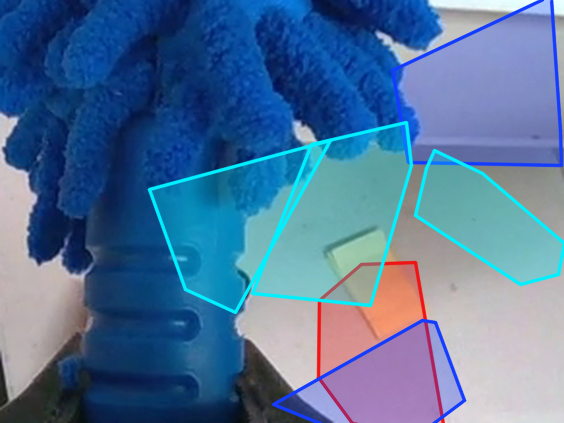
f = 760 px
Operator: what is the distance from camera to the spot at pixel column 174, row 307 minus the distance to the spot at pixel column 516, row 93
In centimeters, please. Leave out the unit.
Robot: -46.1
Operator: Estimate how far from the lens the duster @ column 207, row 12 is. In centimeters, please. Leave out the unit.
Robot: 10.0
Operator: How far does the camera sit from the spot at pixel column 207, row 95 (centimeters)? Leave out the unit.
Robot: 10.0
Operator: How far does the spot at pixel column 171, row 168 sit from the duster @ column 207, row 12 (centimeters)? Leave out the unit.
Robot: 2.1
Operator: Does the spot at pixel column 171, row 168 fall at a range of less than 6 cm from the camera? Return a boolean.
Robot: false
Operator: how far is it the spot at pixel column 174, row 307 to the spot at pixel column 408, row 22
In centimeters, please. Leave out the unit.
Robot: 5.1
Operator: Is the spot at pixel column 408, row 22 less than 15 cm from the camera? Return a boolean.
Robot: true
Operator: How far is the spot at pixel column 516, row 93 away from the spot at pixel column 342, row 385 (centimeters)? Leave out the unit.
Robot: 24.0
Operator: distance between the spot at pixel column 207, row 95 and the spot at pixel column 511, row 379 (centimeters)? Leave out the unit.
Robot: 54.9
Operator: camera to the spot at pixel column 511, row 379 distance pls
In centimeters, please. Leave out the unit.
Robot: 59.9
